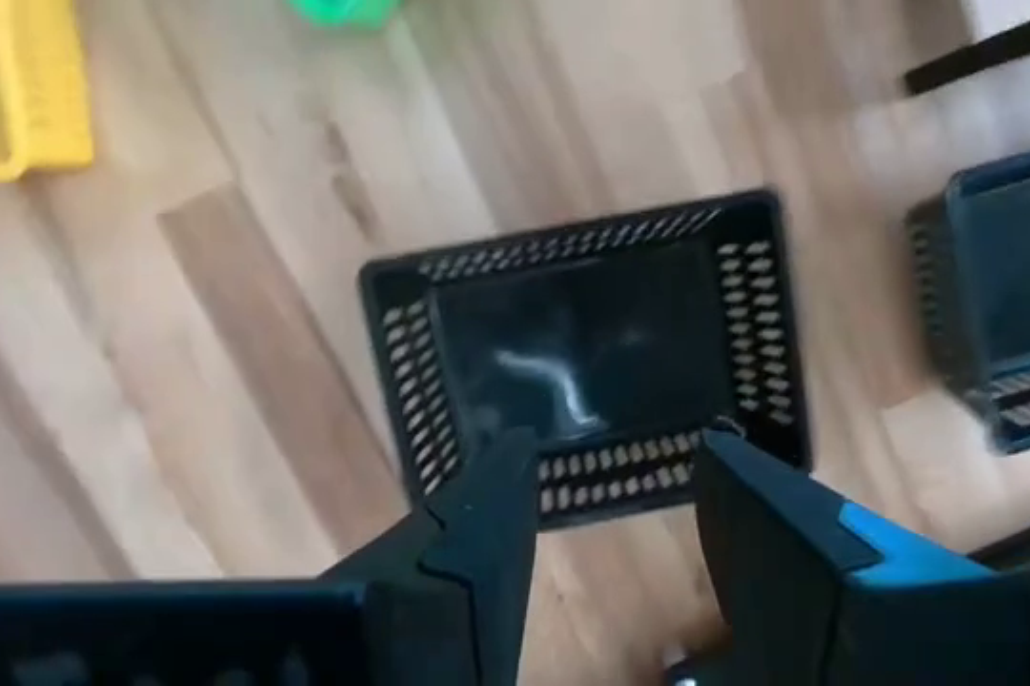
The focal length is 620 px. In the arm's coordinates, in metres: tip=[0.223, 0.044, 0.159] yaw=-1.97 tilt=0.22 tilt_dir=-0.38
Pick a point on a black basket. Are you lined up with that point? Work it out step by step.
Black basket: at (588, 363)
Spot straight below the gripper: (584, 334)
Gap right in the image ≈ 0.001 m
Gap up in the image ≈ -0.014 m
Image right, in the arm's axes = (cos(yaw), sin(yaw)) = (cos(-1.97), sin(-1.97)) = (-0.389, -0.921)
Image up, in the arm's axes = (-sin(yaw), cos(yaw)) = (0.921, -0.389)
Move = gap right × image right + gap up × image up = 0.001 × (-0.389, -0.921) + (-0.014) × (0.921, -0.389) = (-0.013, 0.005) m
Target = tip + move = (0.223, 0.044) + (-0.013, 0.005) = (0.210, 0.049) m
Distance to move = √((-0.013)² + 0.005²) = 0.014 m
Lined up (within 0.02 m)? 0.014 < 0.02, so yes
